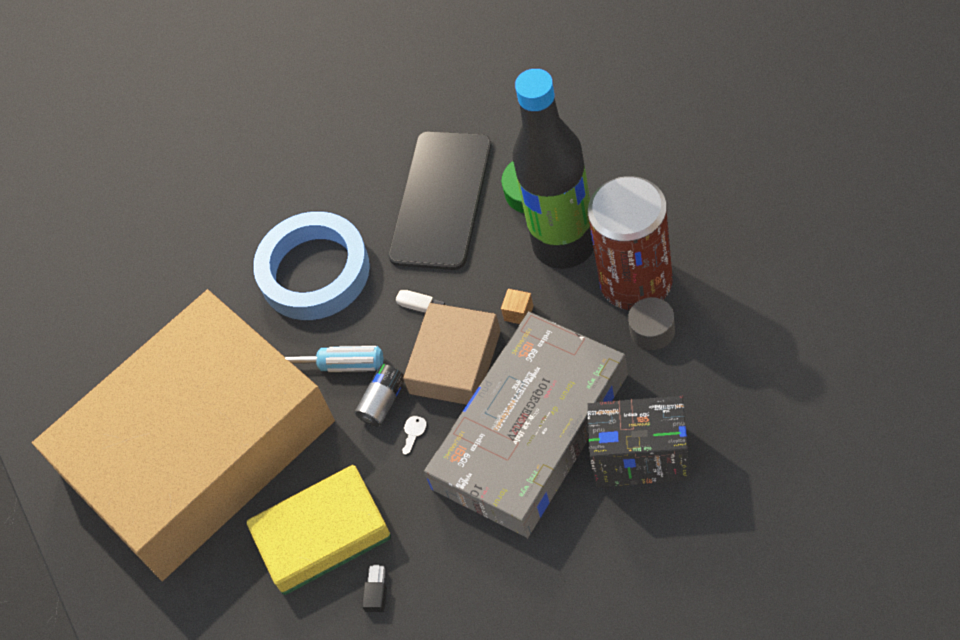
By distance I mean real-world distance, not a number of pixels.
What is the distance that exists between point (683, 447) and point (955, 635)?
25.4 centimetres

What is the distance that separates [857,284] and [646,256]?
0.662 ft

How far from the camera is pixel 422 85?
1578mm

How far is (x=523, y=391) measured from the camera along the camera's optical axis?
4.385 feet

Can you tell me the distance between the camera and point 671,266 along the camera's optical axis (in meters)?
1.39

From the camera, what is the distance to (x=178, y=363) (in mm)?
1372

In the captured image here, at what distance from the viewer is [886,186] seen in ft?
4.70

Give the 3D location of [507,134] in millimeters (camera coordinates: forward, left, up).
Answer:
(1529, -27, 182)

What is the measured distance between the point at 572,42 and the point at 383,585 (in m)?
0.60

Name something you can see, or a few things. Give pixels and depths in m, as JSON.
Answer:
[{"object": "box", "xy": [452, 353], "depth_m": 1.375}, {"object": "key", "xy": [413, 432], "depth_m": 1.372}]

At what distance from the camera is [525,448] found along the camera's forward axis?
1308 millimetres

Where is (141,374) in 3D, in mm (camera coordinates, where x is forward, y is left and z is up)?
(1372, 297, -48)

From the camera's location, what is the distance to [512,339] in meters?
1.36

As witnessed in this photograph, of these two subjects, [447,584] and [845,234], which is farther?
[845,234]

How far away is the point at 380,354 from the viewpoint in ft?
4.60

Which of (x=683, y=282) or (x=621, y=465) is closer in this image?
(x=621, y=465)

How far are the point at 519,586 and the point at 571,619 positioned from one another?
0.171 feet

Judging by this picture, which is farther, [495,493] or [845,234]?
[845,234]
